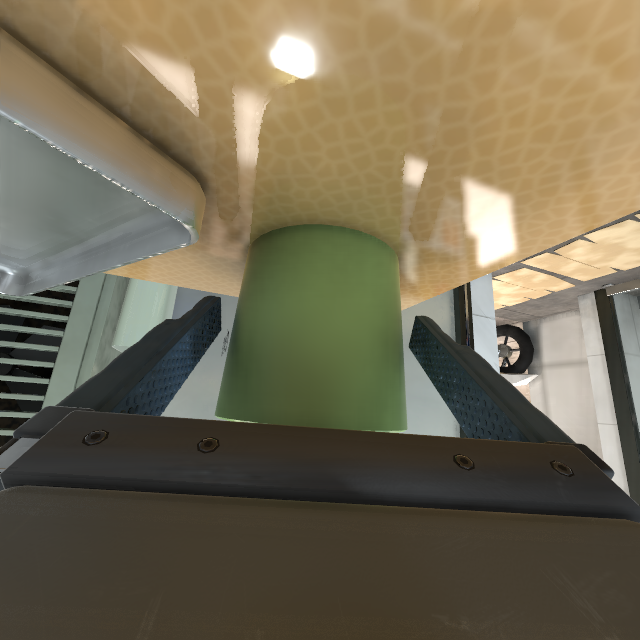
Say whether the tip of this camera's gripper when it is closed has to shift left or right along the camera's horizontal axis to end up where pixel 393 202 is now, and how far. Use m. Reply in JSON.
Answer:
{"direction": "right", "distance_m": 0.035}

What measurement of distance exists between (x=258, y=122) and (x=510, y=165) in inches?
3.65

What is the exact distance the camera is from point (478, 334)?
1463 mm

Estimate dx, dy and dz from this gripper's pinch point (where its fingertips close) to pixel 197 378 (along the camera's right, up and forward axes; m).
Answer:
(-0.373, -0.177, 0.732)

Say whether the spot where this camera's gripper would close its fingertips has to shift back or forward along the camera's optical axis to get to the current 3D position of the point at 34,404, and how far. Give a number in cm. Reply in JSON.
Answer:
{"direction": "forward", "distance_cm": 42.3}

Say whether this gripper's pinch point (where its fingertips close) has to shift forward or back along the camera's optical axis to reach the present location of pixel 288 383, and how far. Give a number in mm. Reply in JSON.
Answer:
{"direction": "back", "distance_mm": 72}

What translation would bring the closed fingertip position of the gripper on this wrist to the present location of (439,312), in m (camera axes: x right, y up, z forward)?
(0.522, 0.035, 1.134)

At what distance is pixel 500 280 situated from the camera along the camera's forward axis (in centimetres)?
188.6

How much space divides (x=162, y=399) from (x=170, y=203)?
0.252ft

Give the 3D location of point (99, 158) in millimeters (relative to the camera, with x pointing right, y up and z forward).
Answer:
(-69, 51, 97)

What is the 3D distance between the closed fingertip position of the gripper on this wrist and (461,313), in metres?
1.296

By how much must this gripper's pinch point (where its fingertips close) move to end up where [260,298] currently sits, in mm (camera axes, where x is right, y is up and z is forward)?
(-29, 13, -51)

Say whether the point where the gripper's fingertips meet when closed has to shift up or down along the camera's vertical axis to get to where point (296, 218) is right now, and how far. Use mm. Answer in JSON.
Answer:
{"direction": "up", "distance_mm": 54}

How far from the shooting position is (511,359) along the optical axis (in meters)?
4.370

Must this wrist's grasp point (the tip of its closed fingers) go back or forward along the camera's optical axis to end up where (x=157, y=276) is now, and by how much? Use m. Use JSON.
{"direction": "forward", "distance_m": 0.041}

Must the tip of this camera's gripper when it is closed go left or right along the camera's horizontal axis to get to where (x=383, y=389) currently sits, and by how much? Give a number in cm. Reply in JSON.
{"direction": "right", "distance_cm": 3.1}

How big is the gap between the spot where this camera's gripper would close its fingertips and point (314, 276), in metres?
0.061

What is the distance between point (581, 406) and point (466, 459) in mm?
2816

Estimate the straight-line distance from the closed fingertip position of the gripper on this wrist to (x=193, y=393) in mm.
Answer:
842

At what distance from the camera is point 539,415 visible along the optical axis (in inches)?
4.38
